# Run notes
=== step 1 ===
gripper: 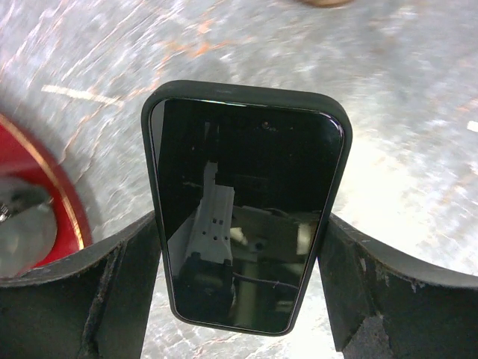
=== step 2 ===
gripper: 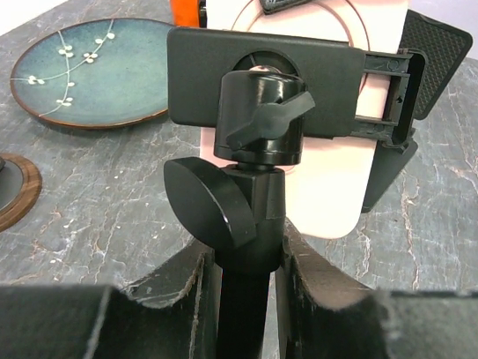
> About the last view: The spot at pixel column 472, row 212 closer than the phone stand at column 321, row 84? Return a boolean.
False
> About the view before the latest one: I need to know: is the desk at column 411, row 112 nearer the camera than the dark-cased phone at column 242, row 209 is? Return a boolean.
False
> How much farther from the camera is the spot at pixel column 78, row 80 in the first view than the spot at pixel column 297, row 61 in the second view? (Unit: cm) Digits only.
12.6
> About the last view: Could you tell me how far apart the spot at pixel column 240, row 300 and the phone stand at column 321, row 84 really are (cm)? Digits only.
7.3
